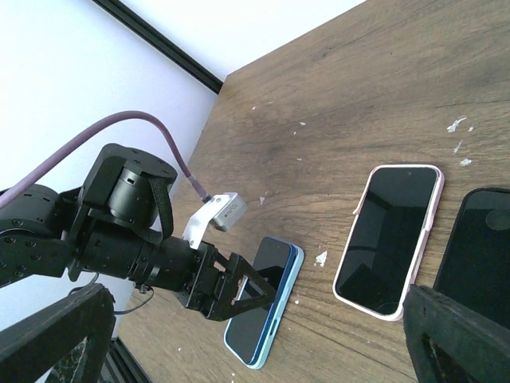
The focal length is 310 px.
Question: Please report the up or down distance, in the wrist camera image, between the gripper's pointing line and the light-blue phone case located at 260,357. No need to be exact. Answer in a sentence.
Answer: To bring the jaws onto the light-blue phone case vertically in the wrist view, the gripper should travel 25cm down.

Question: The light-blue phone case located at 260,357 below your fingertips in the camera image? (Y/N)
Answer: Y.

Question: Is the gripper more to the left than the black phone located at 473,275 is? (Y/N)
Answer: Y

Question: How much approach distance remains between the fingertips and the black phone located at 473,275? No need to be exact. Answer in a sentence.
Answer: The approach depth from the fingertips to the black phone located at 473,275 is about 12cm.

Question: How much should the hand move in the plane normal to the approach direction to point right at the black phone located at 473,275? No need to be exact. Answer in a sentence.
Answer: The alignment correction needed for the black phone located at 473,275 in the end effector's frame is 17cm right and 9cm down.

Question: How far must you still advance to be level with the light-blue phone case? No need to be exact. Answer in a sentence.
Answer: Measured along the approach axis, the fingertips are short of the light-blue phone case by 17cm.

